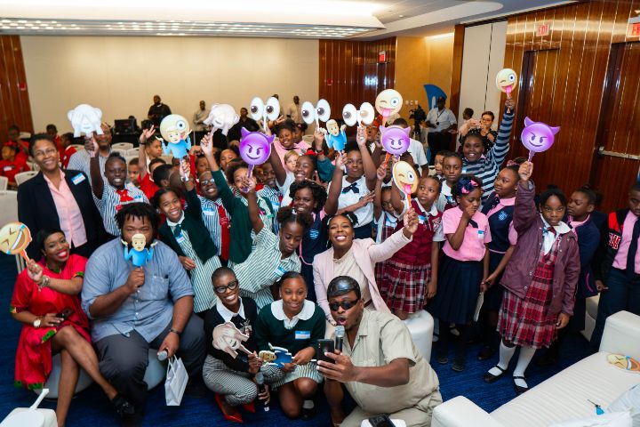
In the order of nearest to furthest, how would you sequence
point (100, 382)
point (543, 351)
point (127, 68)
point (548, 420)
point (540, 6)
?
point (548, 420), point (100, 382), point (543, 351), point (540, 6), point (127, 68)

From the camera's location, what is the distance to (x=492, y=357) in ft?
11.3

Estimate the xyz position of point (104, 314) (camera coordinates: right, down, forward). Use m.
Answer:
(-1.30, 0.61, 2.72)

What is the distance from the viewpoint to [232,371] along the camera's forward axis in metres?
2.82

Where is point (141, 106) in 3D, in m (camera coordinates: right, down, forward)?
(-5.01, -3.01, 12.69)

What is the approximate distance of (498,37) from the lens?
8.26m

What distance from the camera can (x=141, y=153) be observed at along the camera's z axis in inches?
163

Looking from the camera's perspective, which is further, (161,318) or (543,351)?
(543,351)

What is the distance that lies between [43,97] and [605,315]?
1308cm

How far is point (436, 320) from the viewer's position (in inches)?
140

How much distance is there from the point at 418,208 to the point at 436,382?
1226 millimetres

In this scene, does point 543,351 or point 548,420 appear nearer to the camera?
point 548,420

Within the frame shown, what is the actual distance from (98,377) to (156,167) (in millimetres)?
2055

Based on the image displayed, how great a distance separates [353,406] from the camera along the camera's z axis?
9.55ft

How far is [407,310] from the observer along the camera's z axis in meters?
3.16

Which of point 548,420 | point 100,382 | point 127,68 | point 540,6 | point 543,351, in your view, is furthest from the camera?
point 127,68

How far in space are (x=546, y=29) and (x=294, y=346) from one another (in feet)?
22.0

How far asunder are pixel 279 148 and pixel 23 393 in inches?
113

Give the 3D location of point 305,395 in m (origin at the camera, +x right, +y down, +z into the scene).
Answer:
(-0.09, 1.10, 2.74)

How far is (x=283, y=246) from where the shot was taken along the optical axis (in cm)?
303

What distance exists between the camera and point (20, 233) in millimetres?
2535

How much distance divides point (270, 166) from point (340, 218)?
4.33 ft

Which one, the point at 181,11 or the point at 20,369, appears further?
the point at 181,11
